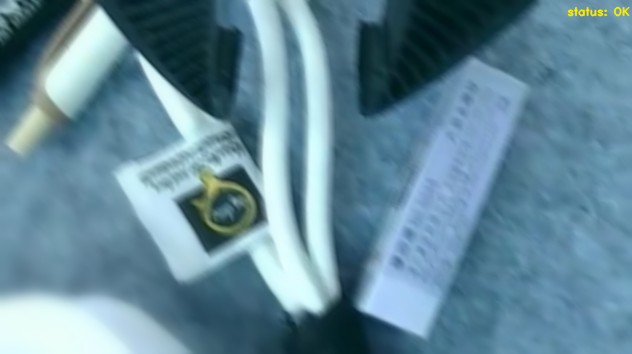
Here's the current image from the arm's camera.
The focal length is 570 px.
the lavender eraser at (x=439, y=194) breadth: 1.9 cm
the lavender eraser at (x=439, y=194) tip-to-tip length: 6.0 cm
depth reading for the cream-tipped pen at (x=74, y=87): 13.0 cm
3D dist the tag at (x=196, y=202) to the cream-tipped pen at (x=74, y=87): 3.8 cm
